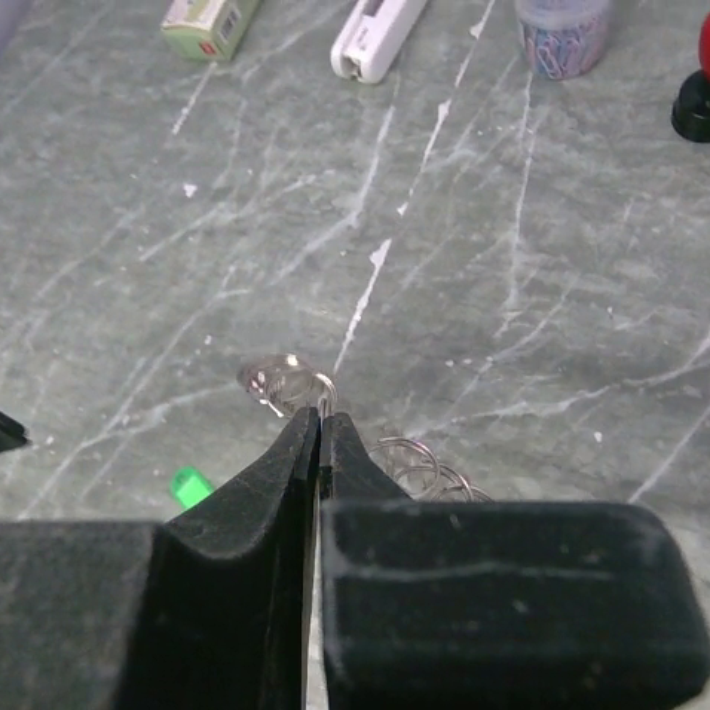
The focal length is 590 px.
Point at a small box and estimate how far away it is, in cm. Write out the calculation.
Pixel: (205, 30)
Endpoints: (162, 30), (244, 30)
Apparent size = 244 - 162 = 82 px
Real size ≈ 6.9 cm
Depth = focal length · real size / apparent size = 590 · 6.9 / 82 = 49.6 cm
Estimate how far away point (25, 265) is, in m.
0.502
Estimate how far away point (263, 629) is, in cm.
5.5
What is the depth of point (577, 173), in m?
0.373
